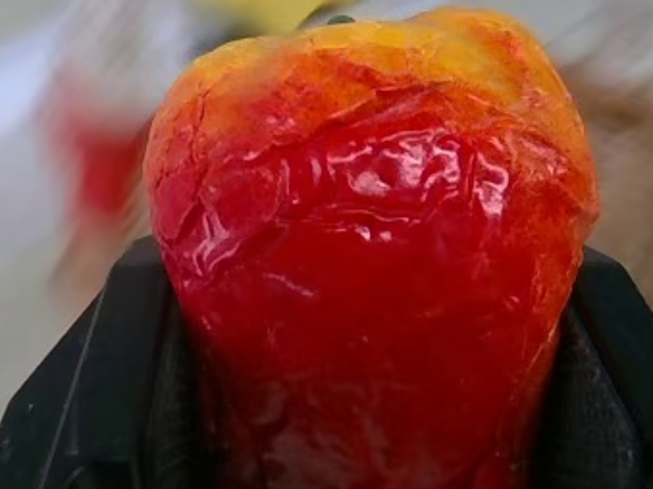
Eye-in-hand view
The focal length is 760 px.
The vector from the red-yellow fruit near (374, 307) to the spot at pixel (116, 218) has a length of 11.4 centimetres.
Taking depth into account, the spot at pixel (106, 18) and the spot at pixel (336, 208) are 9.7 centimetres apart.
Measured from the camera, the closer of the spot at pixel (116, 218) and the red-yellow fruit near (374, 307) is the red-yellow fruit near (374, 307).
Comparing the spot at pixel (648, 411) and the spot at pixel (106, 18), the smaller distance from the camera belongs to the spot at pixel (648, 411).
